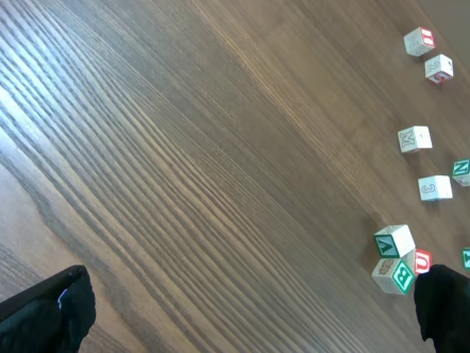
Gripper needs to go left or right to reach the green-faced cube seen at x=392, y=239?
Right
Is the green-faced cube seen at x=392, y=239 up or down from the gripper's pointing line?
Down
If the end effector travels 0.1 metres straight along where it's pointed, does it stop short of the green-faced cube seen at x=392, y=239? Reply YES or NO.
YES
